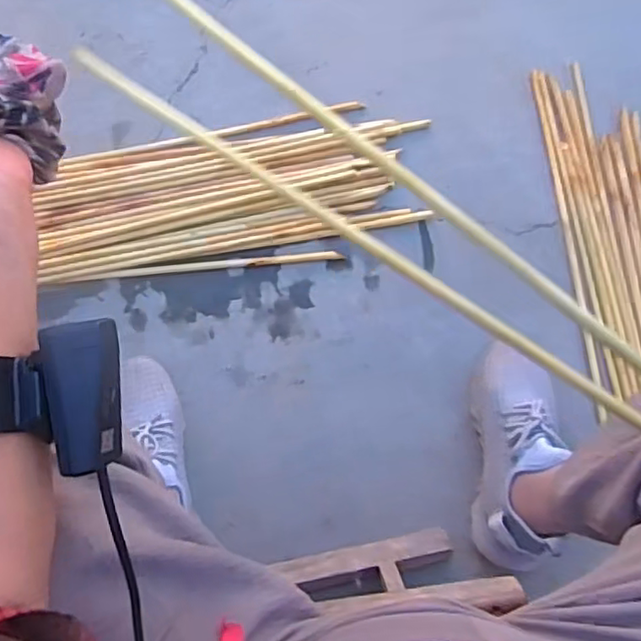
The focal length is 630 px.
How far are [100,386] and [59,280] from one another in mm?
490

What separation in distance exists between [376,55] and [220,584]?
0.684 m

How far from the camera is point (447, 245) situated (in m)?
0.809

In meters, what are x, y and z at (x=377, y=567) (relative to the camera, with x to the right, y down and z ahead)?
(0.051, 0.255, 0.699)

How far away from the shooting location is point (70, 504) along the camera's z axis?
338 millimetres

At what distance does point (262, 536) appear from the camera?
738mm

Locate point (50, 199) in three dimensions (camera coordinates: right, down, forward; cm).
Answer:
(-33.7, -15.1, 72.9)

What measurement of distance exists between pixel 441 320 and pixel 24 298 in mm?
572

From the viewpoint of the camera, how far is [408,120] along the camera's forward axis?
0.817 meters

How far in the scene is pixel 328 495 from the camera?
748mm

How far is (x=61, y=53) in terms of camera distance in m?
0.768

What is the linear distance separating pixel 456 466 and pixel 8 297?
57.6 centimetres

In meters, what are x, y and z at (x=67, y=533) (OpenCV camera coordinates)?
(-0.141, 0.116, 0.339)

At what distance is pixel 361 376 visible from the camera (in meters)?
0.769

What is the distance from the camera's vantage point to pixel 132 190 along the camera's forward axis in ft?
2.461

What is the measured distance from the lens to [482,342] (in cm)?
77.9

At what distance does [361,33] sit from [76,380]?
0.713 meters

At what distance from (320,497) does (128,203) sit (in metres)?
0.418

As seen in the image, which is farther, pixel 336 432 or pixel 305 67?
pixel 305 67
